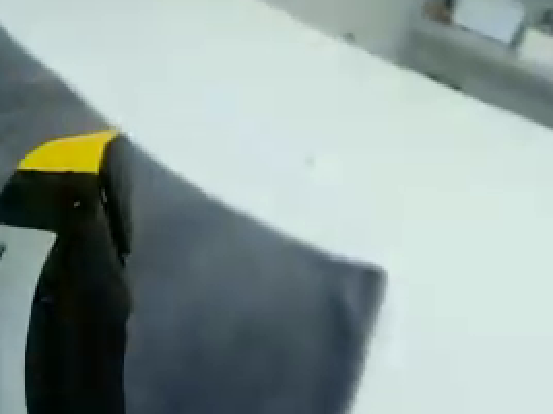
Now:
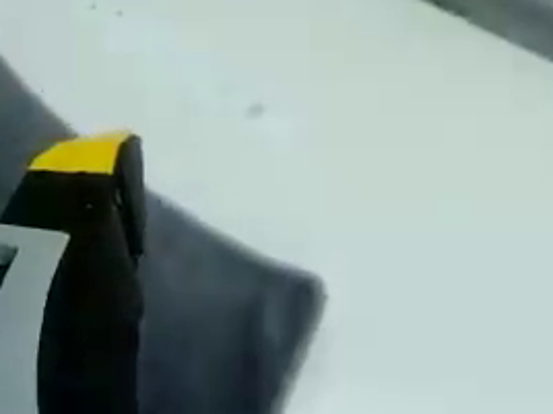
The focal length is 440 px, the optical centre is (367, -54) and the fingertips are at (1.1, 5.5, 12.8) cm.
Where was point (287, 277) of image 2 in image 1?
[358, 266]
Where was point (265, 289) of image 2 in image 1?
[341, 277]
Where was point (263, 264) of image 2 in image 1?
[337, 262]
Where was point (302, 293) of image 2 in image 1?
[370, 278]
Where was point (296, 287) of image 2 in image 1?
[365, 273]
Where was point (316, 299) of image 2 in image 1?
[382, 279]
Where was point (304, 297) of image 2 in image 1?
[372, 282]
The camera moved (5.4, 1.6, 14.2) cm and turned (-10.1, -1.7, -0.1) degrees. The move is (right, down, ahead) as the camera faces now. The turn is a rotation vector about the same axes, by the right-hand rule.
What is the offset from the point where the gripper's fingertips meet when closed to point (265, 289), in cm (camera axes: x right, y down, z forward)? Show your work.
Match in image 1: (341, 277)
Lens distortion: significant, but it mostly cancels in the depth
Without the rotation = (341, 277) rotated by (10.1, 1.7, 0.1) degrees = (356, 168)
Disparity in y = 168 − 289 = -121 px
Pixels from centre = 168 − (-54) = 222 px
Depth = (focal length × move down − pixels from centre × move ahead) ÷ disparity = (440 × 1.6 − 222 × 14.2) ÷ (-121) = (704 − 3152.4) ÷ (-121) = -2448.4 ÷ (-121) = 20.2 cm
Right of the camera ≈ -6.3 cm
Down from the camera ≈ 21.0 cm
Offset = (right, down, depth) − fingertips = (-6.3, 21.0, 20.2) − (1.1, 5.5, 12.8) = (-7.4, 15.5, 7.4) cm
Is that point where the fingertips would close? no
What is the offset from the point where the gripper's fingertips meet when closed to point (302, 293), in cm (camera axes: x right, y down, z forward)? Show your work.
Match in image 1: (370, 278)
Lens distortion: significant, but it mostly cancels in the depth
Without the rotation = (370, 278) rotated by (10.1, 1.7, 0.1) degrees = (382, 170)
Disparity in y = 170 − 293 = -123 px
Pixels from centre = 170 − (-54) = 224 px
Depth = (focal length × move down − pixels from centre × move ahead) ÷ disparity = (440 × 1.6 − 224 × 14.2) ÷ (-123) = (704 − 3180.8) ÷ (-123) = -2476.8 ÷ (-123) = 20.1 cm
Right of the camera ≈ -4.0 cm
Down from the camera ≈ 20.9 cm
Offset = (right, down, depth) − fingertips = (-4.0, 20.9, 20.1) − (1.1, 5.5, 12.8) = (-5.1, 15.4, 7.3) cm
Is that point where the fingertips would close? no
